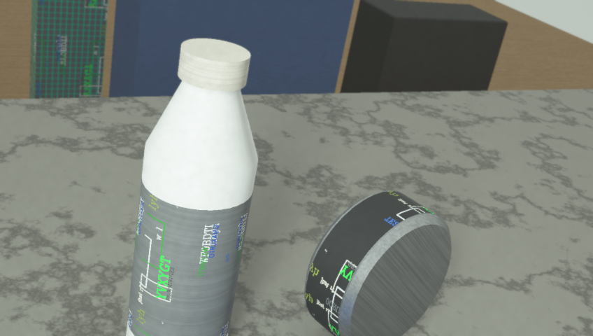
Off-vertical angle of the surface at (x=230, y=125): 22 deg
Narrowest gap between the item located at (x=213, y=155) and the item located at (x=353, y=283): 37 mm
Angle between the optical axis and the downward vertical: 65 deg
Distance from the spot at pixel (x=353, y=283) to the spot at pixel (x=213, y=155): 101 mm
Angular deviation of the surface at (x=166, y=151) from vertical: 22 deg
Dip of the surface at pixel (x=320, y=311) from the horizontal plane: 71 deg
